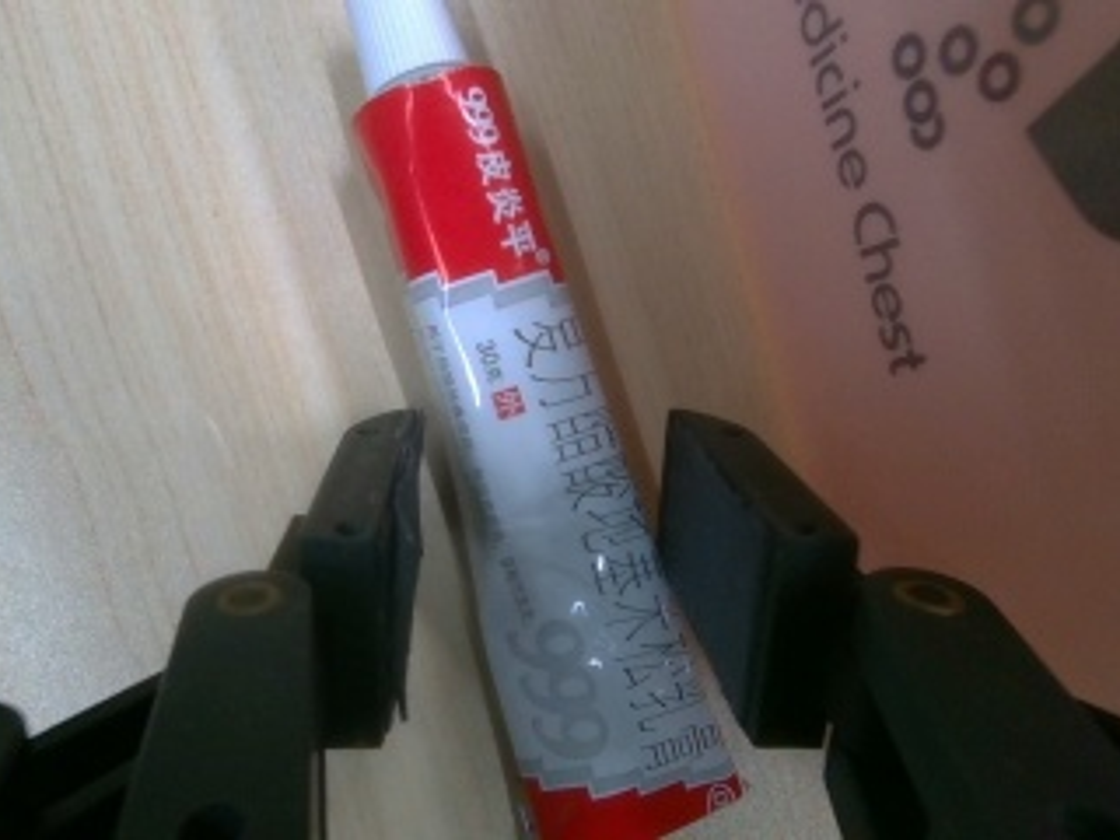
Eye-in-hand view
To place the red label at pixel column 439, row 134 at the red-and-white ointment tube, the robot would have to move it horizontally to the right in the image.
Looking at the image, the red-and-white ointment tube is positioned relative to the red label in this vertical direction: down.
